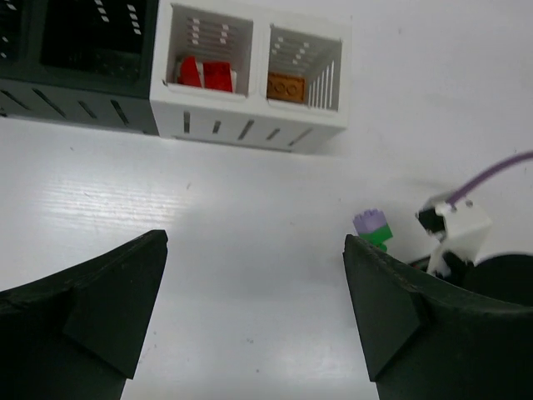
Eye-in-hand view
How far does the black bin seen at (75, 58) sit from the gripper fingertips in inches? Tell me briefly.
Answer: Around 12.3 inches, I'd say.
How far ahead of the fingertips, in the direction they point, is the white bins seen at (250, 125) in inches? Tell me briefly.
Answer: 7.5 inches from the fingertips.
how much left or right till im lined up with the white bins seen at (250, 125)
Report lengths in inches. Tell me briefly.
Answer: Something like 0.5 inches left.
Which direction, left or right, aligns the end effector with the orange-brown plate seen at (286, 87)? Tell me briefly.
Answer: I'm going with right.
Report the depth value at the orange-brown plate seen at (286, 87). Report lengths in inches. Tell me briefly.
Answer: Somewhere near 16.3 inches.
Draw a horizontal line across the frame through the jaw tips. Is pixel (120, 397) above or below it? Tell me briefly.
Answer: In the frame, pixel (120, 397) is below the jaw tips.
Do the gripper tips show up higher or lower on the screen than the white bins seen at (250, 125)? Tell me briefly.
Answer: The gripper tips are lower in the picture.
